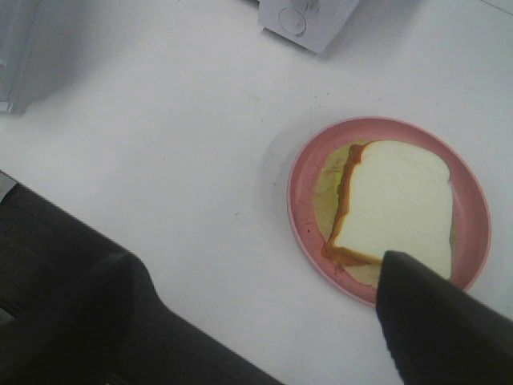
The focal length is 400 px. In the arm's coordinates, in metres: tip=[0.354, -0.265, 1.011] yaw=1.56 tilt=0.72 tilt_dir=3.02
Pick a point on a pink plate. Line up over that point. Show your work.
Pink plate: pixel (470, 214)
Where the gripper would land: (221, 310)
Offset right in the picture ≈ 0.257 m
Offset up in the picture ≈ 0.094 m
Picture right, in the arm's axes = (cos(yaw), sin(yaw)) = (cos(1.56), sin(1.56)) = (0.011, 1.000)
Picture up, in the arm's axes = (-sin(yaw), cos(yaw)) = (-1.000, 0.011)
Move = offset right × picture right + offset up × picture up = 0.257 × (0.011, 1.000) + 0.094 × (-1.000, 0.011) = (-0.091, 0.258) m
Goal = tip + move = (0.354, -0.265) + (-0.091, 0.258) = (0.263, -0.007) m
Distance to move = √((-0.091)² + 0.258²) = 0.274 m
Lined up to begin with (within 0.02 m)? 0.274 ≥ 0.02, so no
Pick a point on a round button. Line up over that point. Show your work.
Round button: pixel (292, 22)
Where the gripper would land: (221, 310)
Offset right in the picture ≈ 0.076 m
Offset up in the picture ≈ 0.323 m
Picture right, in the arm's axes = (cos(yaw), sin(yaw)) = (cos(1.56), sin(1.56)) = (0.011, 1.000)
Picture up, in the arm's axes = (-sin(yaw), cos(yaw)) = (-1.000, 0.011)
Move = offset right × picture right + offset up × picture up = 0.076 × (0.011, 1.000) + 0.323 × (-1.000, 0.011) = (-0.322, 0.080) m
Goal = tip + move = (0.354, -0.265) + (-0.322, 0.080) = (0.032, -0.185) m
Distance to move = √((-0.322)² + 0.080²) = 0.332 m
Lined up to begin with (within 0.02 m)? 0.332 ≥ 0.02, so no
